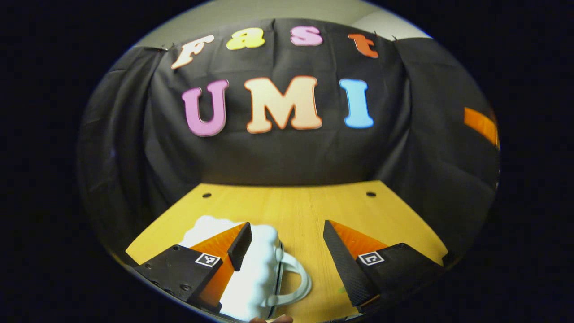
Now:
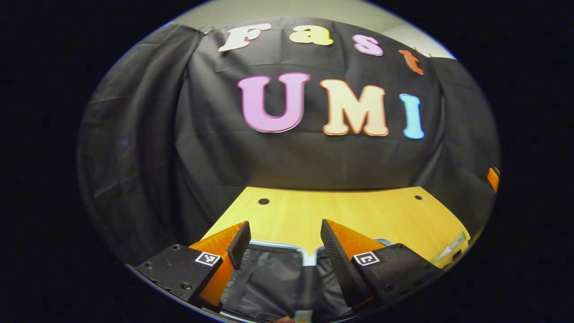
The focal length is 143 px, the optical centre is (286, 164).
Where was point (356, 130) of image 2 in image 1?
[281, 125]
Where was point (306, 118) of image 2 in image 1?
[232, 119]
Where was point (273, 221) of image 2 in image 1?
[203, 212]
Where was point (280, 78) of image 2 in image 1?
[208, 88]
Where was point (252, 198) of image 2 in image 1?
[199, 193]
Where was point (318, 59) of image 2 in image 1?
[247, 62]
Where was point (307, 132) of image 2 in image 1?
[237, 132]
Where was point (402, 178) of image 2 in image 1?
[352, 172]
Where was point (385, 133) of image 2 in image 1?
[319, 124]
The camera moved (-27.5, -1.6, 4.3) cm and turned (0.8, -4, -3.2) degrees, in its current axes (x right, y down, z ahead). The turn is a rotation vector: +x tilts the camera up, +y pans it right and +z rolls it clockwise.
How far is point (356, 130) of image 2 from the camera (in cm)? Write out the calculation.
Match in image 1: (281, 125)
Lens distortion: too large to triangulate
Estimated depth: about 56.8 cm
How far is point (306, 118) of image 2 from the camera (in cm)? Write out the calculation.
Match in image 1: (232, 119)
Lens distortion: too large to triangulate
Estimated depth: about 58.2 cm
